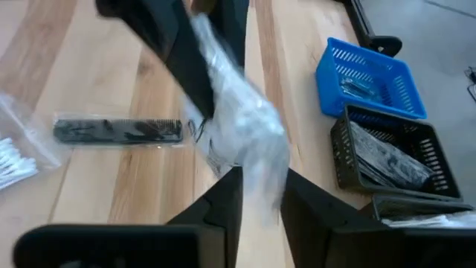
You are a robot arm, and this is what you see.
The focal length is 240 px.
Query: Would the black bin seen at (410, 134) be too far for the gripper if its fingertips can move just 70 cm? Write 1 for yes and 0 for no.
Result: 0
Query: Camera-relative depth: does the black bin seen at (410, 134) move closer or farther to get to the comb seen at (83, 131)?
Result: closer
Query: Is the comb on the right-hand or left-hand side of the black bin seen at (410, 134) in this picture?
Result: left
